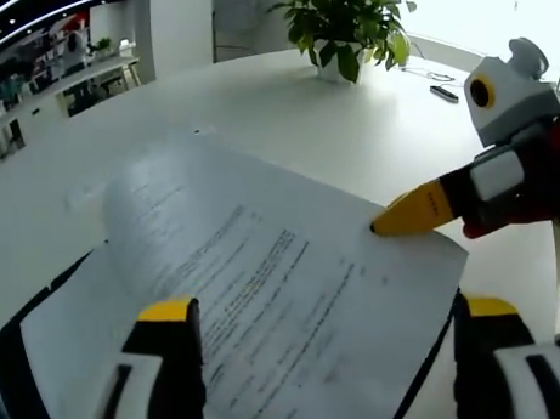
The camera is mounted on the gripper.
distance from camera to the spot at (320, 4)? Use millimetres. Around 516 mm.
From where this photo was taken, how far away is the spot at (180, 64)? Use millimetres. Around 2262 mm.
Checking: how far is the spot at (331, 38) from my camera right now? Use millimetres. Around 538 mm.
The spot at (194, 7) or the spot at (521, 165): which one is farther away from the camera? The spot at (194, 7).
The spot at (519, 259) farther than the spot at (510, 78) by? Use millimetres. Around 90 mm.
